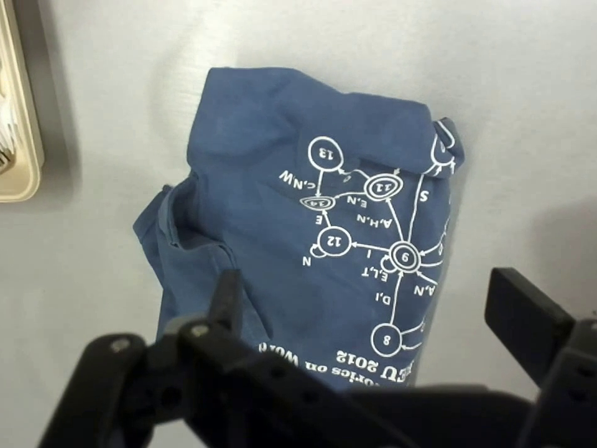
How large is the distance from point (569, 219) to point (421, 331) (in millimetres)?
149

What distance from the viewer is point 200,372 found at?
4.18 inches

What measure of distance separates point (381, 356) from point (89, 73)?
0.353m

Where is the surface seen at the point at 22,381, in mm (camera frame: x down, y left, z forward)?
(181, 317, 509)

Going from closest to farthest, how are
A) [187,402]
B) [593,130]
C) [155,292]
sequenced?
[187,402] < [593,130] < [155,292]

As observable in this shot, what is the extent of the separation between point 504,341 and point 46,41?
42.0 cm

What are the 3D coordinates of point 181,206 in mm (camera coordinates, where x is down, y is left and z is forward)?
(-14, 94, 361)

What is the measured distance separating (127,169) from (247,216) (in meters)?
0.135

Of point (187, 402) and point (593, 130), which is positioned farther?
point (593, 130)

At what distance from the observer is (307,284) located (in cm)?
37.8

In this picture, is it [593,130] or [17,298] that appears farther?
[17,298]

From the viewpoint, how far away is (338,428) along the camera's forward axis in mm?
75

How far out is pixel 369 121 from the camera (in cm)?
33.9

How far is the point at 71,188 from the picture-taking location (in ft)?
1.405

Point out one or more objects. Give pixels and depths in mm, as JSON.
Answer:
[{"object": "navy-blue cloth T-shirt", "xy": [263, 205], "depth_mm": 366}, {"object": "navy-blue shirt", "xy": [279, 233], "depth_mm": 369}]

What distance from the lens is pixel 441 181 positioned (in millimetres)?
355

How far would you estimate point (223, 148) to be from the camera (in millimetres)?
350

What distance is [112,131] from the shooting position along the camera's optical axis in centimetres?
40.6
